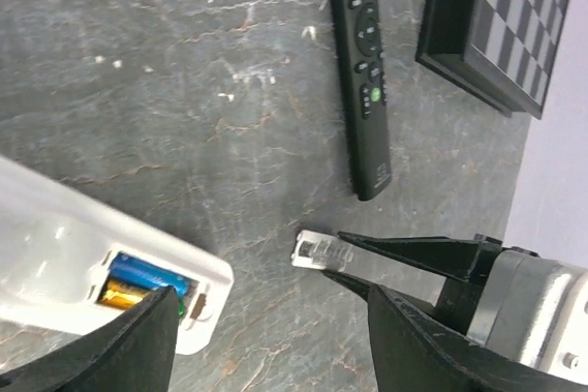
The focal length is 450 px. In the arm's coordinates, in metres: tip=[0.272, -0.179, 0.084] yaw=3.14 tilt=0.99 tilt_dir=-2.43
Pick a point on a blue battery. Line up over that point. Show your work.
Blue battery: at (132, 270)
Going straight down, the gripper lands at: (167, 255)
Error right in the picture ≈ -0.016 m
Error up in the picture ≈ -0.001 m
Picture right, in the arm's axes = (cos(yaw), sin(yaw)) = (cos(3.14), sin(3.14)) = (-1.000, 0.002)
Picture up, in the arm's axes = (-sin(yaw), cos(yaw)) = (-0.002, -1.000)
Move = error right · picture right + error up · picture up = -0.016 · (-1.000, 0.002) + (-0.001) · (-0.002, -1.000) = (0.016, 0.001) m
Target = tip + move = (0.272, -0.179) + (0.016, 0.001) = (0.288, -0.178) m
Distance to move = √(0.016² + 0.001²) = 0.016 m
Lined up before moving (within 0.02 m)? 0.016 < 0.02, so yes
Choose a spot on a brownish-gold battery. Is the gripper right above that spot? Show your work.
Brownish-gold battery: at (120, 294)
Going straight down, the gripper lands at: (167, 255)
Error right in the picture ≈ -0.022 m
Error up in the picture ≈ -0.009 m
Picture right, in the arm's axes = (cos(yaw), sin(yaw)) = (cos(3.14), sin(3.14)) = (-1.000, 0.002)
Picture up, in the arm's axes = (-sin(yaw), cos(yaw)) = (-0.002, -1.000)
Move = error right · picture right + error up · picture up = -0.022 · (-1.000, 0.002) + (-0.009) · (-0.002, -1.000) = (0.022, 0.009) m
Target = tip + move = (0.272, -0.179) + (0.022, 0.009) = (0.294, -0.170) m
Distance to move = √(0.022² + 0.009²) = 0.024 m
Lined up (within 0.02 m)? 0.024 ≥ 0.02, so no
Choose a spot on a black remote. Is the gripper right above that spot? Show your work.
Black remote: at (366, 184)
Going straight down, the gripper lands at: (167, 255)
Error right in the picture ≈ 0.174 m
Error up in the picture ≈ 0.003 m
Picture right, in the arm's axes = (cos(yaw), sin(yaw)) = (cos(3.14), sin(3.14)) = (-1.000, 0.002)
Picture up, in the arm's axes = (-sin(yaw), cos(yaw)) = (-0.002, -1.000)
Move = error right · picture right + error up · picture up = 0.174 · (-1.000, 0.002) + 0.003 · (-0.002, -1.000) = (-0.174, -0.003) m
Target = tip + move = (0.272, -0.179) + (-0.174, -0.003) = (0.098, -0.182) m
Distance to move = √((-0.174)² + (-0.003)²) = 0.174 m
Lined up (within 0.02 m)? 0.174 ≥ 0.02, so no
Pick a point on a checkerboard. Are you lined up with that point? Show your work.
Checkerboard: at (518, 13)
Going straight down, the gripper lands at: (167, 255)
Error right in the picture ≈ 0.379 m
Error up in the picture ≈ 0.135 m
Picture right, in the arm's axes = (cos(yaw), sin(yaw)) = (cos(3.14), sin(3.14)) = (-1.000, 0.002)
Picture up, in the arm's axes = (-sin(yaw), cos(yaw)) = (-0.002, -1.000)
Move = error right · picture right + error up · picture up = 0.379 · (-1.000, 0.002) + 0.135 · (-0.002, -1.000) = (-0.379, -0.134) m
Target = tip + move = (0.272, -0.179) + (-0.379, -0.134) = (-0.107, -0.313) m
Distance to move = √((-0.379)² + (-0.134)²) = 0.402 m
Lined up (within 0.02 m)? 0.402 ≥ 0.02, so no
